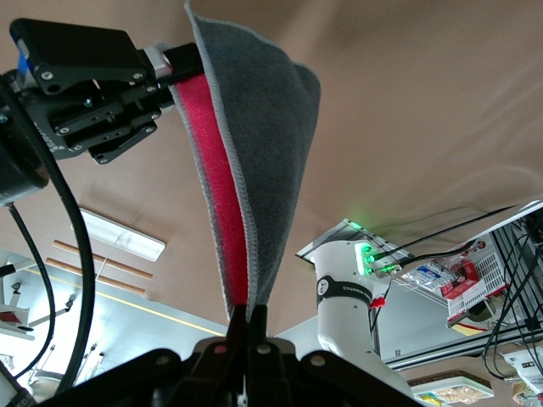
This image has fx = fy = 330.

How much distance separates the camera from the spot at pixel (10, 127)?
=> 22.0 centimeters
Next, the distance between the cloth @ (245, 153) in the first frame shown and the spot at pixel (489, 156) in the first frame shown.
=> 56.9 centimeters
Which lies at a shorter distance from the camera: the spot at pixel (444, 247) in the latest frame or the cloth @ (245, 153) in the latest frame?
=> the cloth @ (245, 153) in the latest frame
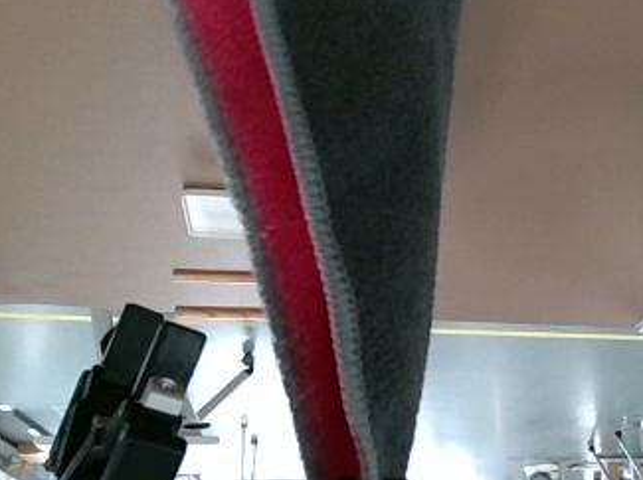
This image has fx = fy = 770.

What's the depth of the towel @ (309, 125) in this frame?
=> 14.4 centimeters
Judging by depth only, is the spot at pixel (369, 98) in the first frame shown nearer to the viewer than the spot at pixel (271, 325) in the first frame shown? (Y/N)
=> Y
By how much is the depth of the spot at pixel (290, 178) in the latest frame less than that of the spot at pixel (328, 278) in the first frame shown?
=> 59.4 centimeters
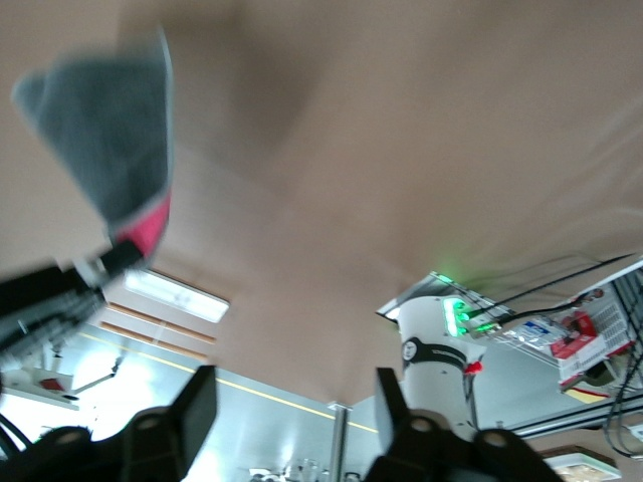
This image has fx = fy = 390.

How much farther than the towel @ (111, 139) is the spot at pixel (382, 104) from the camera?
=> 14.0 centimeters
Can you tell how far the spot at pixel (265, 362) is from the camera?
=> 116.0 centimeters
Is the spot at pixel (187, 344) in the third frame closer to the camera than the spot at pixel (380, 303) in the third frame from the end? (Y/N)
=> N
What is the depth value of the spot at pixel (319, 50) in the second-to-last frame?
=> 14.6 centimeters
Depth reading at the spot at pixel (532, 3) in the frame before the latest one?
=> 61.7 centimeters
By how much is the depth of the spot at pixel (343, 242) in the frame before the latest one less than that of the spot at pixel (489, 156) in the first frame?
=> 43.1 centimeters
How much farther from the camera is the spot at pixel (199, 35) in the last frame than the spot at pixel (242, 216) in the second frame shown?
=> 33.1 centimeters
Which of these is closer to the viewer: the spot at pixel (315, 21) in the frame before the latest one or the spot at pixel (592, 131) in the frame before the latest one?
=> the spot at pixel (315, 21) in the frame before the latest one
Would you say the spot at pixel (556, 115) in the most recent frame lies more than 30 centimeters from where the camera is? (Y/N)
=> Y
